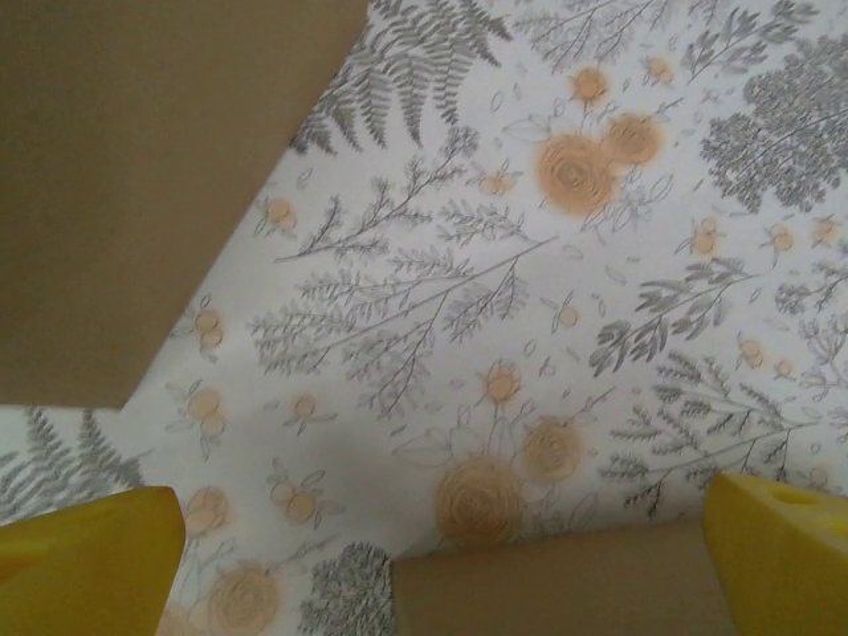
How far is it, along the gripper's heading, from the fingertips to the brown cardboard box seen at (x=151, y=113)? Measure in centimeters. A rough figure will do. 8 cm
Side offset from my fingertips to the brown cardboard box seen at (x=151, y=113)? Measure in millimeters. 77 mm left
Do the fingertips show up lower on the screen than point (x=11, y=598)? no
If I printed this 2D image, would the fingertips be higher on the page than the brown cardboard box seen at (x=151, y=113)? no
